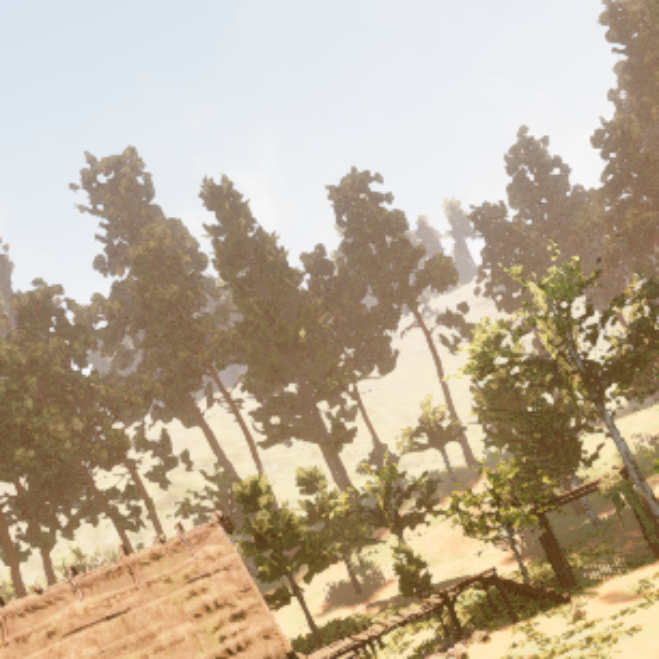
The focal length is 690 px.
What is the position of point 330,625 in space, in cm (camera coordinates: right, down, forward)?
(6, 1525, 3367)

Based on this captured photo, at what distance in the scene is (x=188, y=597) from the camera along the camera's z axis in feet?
67.4

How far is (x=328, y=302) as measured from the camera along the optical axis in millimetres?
64690

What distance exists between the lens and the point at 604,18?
67857 mm

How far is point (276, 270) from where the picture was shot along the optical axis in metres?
60.4

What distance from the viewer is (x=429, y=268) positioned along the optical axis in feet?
203

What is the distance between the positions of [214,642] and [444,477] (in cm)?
4681

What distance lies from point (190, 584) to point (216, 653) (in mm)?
3091

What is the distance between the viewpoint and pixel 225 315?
69664mm

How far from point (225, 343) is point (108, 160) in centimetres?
2535

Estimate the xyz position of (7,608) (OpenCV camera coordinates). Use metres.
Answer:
(-10.02, 8.75, 20.81)

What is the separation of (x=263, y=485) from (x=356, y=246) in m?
35.8

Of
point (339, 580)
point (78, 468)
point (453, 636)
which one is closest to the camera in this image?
point (453, 636)

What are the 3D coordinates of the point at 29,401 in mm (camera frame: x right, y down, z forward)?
(-20137, 5094, 46612)

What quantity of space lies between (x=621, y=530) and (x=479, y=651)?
15034mm

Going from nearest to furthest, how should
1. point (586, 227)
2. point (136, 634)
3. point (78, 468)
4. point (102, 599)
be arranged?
point (136, 634)
point (102, 599)
point (78, 468)
point (586, 227)

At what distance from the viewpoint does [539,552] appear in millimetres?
36807

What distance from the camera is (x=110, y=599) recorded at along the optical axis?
68.1ft

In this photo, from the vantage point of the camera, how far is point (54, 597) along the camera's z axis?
69.2 feet

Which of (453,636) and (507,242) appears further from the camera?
(507,242)

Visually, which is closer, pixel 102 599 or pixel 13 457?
pixel 102 599

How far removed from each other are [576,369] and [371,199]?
39421 mm
